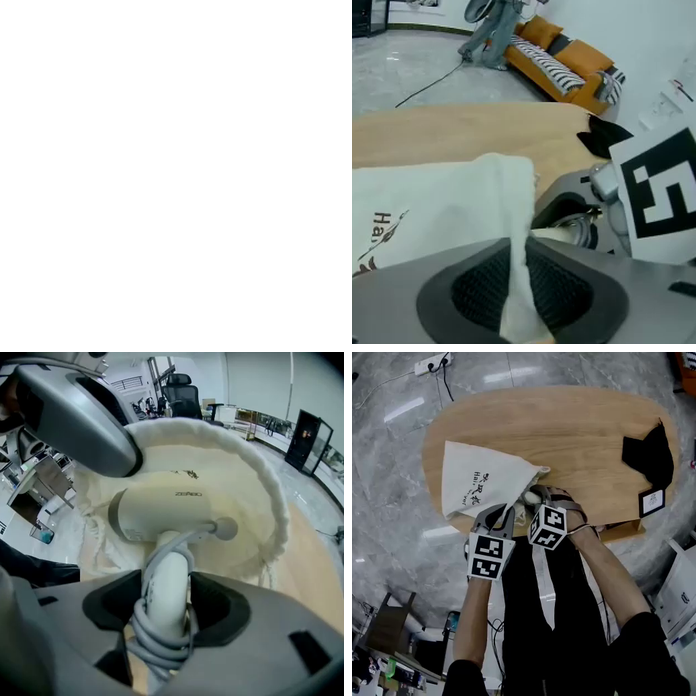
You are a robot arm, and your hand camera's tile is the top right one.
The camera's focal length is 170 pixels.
The distance between the lens and the spot at x=473, y=105 is 361 mm.
Between the spot at x=532, y=119 and the spot at x=376, y=63, the more distant from the lens is the spot at x=376, y=63.
From the lens, the spot at x=620, y=26 is about 1238 mm away.
The camera is separated from the spot at x=469, y=121 by 328 mm.
The picture puts the spot at x=597, y=17 at a depth of 1346 mm.
The estimated depth of the spot at x=482, y=48 from the camera is 1900 mm.
Measured point to point, the spot at x=597, y=17 and the spot at x=620, y=26 are 303 mm apart.
